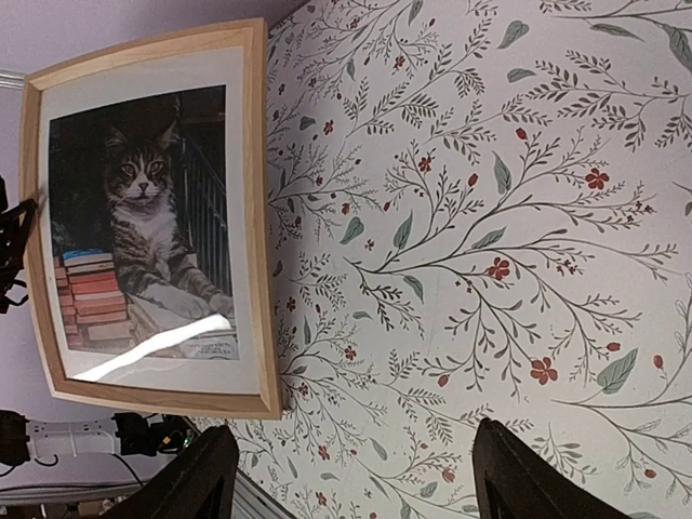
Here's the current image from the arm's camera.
1. Now determine: the spot at x=431, y=290 or the spot at x=332, y=323, which is farther from the camera?
A. the spot at x=332, y=323 B. the spot at x=431, y=290
A
2. Which object, the spot at x=360, y=507 or the spot at x=519, y=399, has more distance to the camera?
A. the spot at x=360, y=507 B. the spot at x=519, y=399
A
3. Out of the spot at x=335, y=263 and the spot at x=606, y=188, which is closer in?
A. the spot at x=606, y=188 B. the spot at x=335, y=263
A
4. Estimate depth: the spot at x=154, y=43.
A. 8.4 centimeters B. 16.4 centimeters C. 4.3 centimeters D. 31.9 centimeters
D
